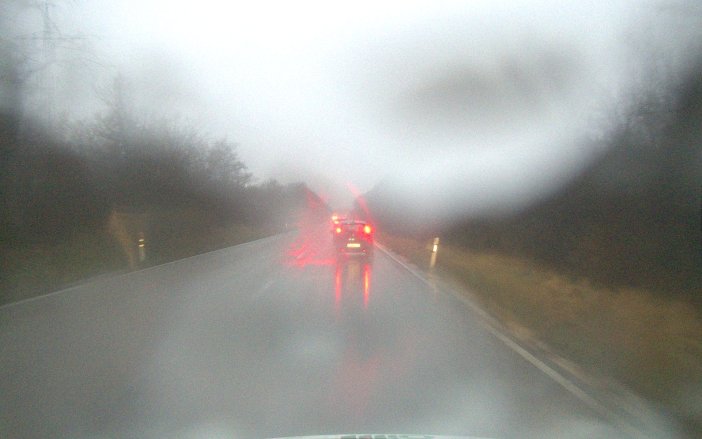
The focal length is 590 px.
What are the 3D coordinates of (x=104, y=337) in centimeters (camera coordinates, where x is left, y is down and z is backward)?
(313, 144, -733)

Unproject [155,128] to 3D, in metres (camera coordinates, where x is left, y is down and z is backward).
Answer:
(12.22, -5.08, -35.90)

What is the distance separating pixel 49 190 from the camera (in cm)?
1991

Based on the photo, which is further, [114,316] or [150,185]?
[150,185]

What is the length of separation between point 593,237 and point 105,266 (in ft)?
47.4

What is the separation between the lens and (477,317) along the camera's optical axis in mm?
9355

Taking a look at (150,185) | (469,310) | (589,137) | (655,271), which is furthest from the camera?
(150,185)

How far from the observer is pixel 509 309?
995 centimetres

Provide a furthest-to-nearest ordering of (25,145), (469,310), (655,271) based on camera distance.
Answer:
(25,145) → (655,271) → (469,310)

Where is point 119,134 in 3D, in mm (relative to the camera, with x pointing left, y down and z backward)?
(11368, -3704, -28324)

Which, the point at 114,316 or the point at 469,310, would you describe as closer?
the point at 114,316

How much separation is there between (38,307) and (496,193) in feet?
74.5

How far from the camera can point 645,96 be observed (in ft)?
43.9

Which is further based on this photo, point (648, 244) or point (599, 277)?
point (599, 277)

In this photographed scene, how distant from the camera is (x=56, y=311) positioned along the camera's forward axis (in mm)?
9196

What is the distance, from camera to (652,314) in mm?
9711

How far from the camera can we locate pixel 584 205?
18.7 metres

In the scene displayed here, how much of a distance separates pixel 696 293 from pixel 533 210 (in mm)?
9585

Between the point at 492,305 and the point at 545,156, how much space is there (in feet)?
33.5

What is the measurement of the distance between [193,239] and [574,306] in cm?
2795

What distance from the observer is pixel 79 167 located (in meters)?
21.7

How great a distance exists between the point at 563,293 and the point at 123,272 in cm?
1092

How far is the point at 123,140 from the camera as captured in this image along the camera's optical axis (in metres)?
28.5
